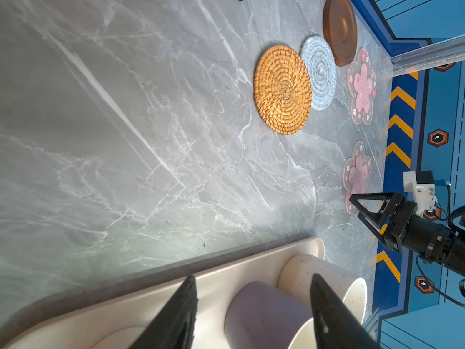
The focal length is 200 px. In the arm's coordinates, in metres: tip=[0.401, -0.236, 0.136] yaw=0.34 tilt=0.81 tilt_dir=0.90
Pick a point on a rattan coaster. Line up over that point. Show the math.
Rattan coaster: at (282, 84)
Going straight down, the gripper lands at: (165, 224)
Gap right in the picture ≈ 0.150 m
Gap up in the picture ≈ 0.148 m
Picture right, in the arm's axes = (cos(yaw), sin(yaw)) = (cos(0.34), sin(0.34)) = (0.943, 0.333)
Picture up, in the arm's axes = (-sin(yaw), cos(yaw)) = (-0.333, 0.943)
Move = gap right × picture right + gap up × picture up = 0.150 × (0.943, 0.333) + 0.148 × (-0.333, 0.943) = (0.092, 0.190) m
New position = tip + move = (0.401, -0.236) + (0.092, 0.190) = (0.493, -0.046) m
Length of the move = √(0.092² + 0.190²) = 0.211 m
Lined up already (within 0.02 m)? 0.211 ≥ 0.02, so no
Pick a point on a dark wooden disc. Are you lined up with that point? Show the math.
Dark wooden disc: at (340, 28)
Going straight down, the gripper lands at: (165, 224)
Gap right in the picture ≈ 0.308 m
Gap up in the picture ≈ 0.274 m
Picture right, in the arm's axes = (cos(yaw), sin(yaw)) = (cos(0.34), sin(0.34)) = (0.943, 0.333)
Picture up, in the arm's axes = (-sin(yaw), cos(yaw)) = (-0.333, 0.943)
Move = gap right × picture right + gap up × picture up = 0.308 × (0.943, 0.333) + 0.274 × (-0.333, 0.943) = (0.199, 0.361) m
New position = tip + move = (0.401, -0.236) + (0.199, 0.361) = (0.600, 0.125) m
Length of the move = √(0.199² + 0.361²) = 0.412 m
Lined up (within 0.02 m)? 0.412 ≥ 0.02, so no
